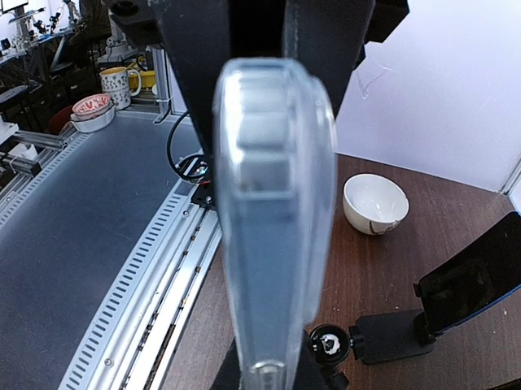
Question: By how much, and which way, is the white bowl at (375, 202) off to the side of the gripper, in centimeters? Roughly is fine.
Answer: 20 centimeters to the right.

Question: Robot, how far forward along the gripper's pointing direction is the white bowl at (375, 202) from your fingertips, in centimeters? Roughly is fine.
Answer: Around 37 centimeters forward.

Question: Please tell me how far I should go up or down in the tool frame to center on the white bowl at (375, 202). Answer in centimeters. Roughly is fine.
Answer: You'd move 12 centimeters down.

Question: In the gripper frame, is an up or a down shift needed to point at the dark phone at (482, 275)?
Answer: You'd move down.

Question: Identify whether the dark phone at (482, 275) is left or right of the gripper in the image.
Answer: It's right for the dark phone at (482, 275).

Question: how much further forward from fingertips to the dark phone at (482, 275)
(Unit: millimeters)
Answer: 95 millimeters or so.

